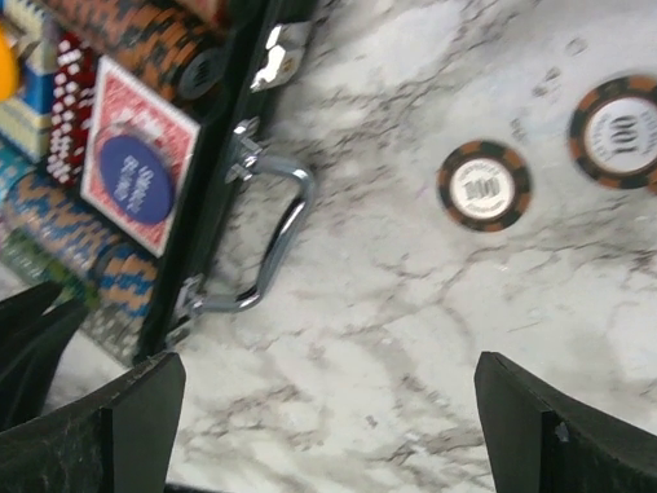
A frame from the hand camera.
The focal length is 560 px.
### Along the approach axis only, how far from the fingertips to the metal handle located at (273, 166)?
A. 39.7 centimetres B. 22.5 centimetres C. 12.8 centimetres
C

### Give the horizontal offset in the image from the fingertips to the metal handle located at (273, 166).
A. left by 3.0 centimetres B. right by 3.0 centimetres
A

